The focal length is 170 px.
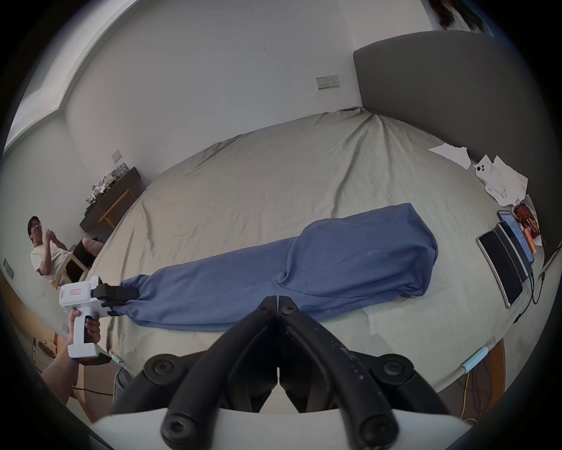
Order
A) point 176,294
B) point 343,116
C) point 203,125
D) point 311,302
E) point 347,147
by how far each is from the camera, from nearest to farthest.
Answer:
point 311,302
point 176,294
point 347,147
point 343,116
point 203,125

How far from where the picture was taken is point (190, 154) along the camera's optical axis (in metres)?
1.286

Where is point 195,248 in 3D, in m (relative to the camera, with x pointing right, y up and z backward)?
(-0.207, -0.056, -0.364)

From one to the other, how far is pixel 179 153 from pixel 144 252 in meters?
1.229

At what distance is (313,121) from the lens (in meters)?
0.947

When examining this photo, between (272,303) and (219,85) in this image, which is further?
(219,85)

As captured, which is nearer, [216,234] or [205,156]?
[216,234]

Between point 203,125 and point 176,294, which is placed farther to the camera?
point 203,125

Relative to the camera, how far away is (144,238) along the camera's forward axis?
0.498 metres

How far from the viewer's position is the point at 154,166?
131.1 cm

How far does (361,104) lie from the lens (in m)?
1.018

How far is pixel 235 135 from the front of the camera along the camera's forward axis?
3.979 ft

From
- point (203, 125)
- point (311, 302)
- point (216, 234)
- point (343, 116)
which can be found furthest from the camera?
point (203, 125)

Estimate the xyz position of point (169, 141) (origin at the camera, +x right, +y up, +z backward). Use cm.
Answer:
(-101.2, 76.7, -116.7)

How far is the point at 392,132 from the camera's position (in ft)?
1.805

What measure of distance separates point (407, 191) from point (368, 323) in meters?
0.297

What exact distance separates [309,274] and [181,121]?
1560 millimetres

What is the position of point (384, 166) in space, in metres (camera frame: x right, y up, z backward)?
(0.285, 0.162, -0.385)

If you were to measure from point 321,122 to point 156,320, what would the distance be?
44.99 inches

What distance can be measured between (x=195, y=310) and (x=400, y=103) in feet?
3.774

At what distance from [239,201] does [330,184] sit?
9.75 inches

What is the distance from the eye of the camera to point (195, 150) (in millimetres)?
1267

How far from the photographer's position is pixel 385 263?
0.168 m
